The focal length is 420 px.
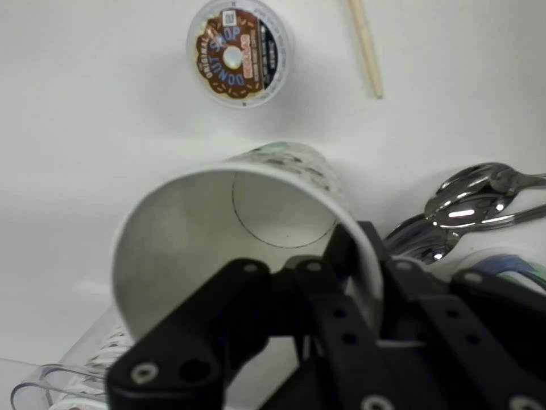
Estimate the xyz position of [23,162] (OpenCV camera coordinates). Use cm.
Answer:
(-18.3, -3.2, 30.6)

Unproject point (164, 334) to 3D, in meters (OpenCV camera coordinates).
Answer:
(-0.025, 0.030, 0.095)

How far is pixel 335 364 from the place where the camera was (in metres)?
0.078

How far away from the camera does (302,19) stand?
22.3 cm

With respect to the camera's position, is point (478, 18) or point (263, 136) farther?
point (263, 136)

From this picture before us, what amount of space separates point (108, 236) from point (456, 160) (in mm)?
249

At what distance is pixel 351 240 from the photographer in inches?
5.83

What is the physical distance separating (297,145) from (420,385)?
174mm

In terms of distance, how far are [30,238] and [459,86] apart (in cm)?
33.1

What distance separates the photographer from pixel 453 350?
0.085 meters

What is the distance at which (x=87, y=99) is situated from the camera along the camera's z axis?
10.71 inches

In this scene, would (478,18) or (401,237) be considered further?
(401,237)

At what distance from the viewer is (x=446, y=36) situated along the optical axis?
0.694 ft

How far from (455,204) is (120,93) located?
0.214m

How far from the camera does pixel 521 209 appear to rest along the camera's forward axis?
0.239 meters

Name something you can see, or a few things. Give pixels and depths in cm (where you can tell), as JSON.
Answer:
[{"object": "paper cup", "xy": [205, 238]}, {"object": "coffee pod", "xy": [240, 54], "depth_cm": 19.1}]

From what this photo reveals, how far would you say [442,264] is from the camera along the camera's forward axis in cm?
26.4

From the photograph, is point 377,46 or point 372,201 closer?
point 377,46
